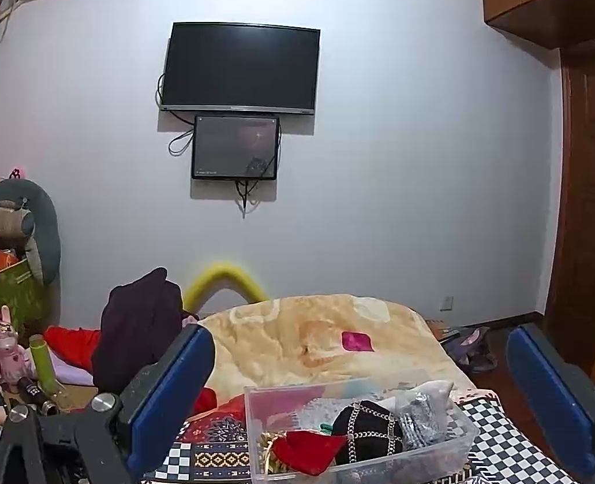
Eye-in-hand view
Which is closer to the camera if you compare the spot at pixel column 515, row 438 and the spot at pixel column 557, row 472?
the spot at pixel column 557, row 472
Estimate, in the real 3D scene, the distance from the spot at pixel column 184, row 251 to the spot at pixel column 265, row 170. Report lengths in metres.
0.55 m
Find the distance between the spot at pixel column 426, row 157 and the camera. Report lengths in metres.
1.79 m
Tell me how far into the scene the spot at pixel column 335, row 152 sits, measured from the camera. Report lengths in metres.
1.71 m
Straight-line distance, the spot at pixel column 515, row 438 to the spot at pixel column 222, row 451 (metres)?
0.40 m
